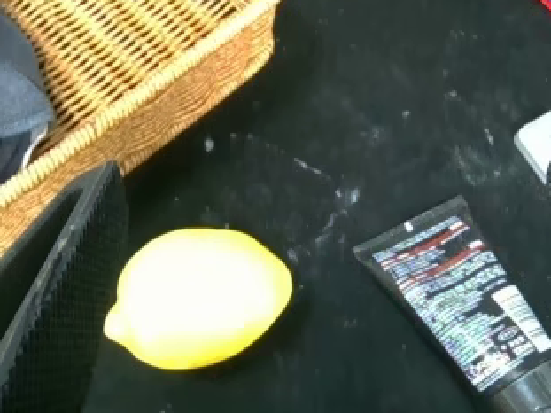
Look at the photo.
Could you estimate how far the spot at (450, 220) is from the camera? A rough figure will do.
Approx. 33 cm.

What's the depth of the spot at (190, 337) in this frame? A rough figure will do.
Approx. 26 cm.

Check: the lemon located at (197, 296) nearer than 11 cm to camera?
No.

Give an estimate of the distance between the spot at (457, 179) and the lemon located at (197, 296). A rough figure will do.
Approx. 18 cm.

What depth does the camera see the spot at (457, 179) at? A rough figure will do.
Approx. 35 cm.

Please tell me the depth of the spot at (259, 126) as seen from the camera. A rough figure will do.
Approx. 35 cm.

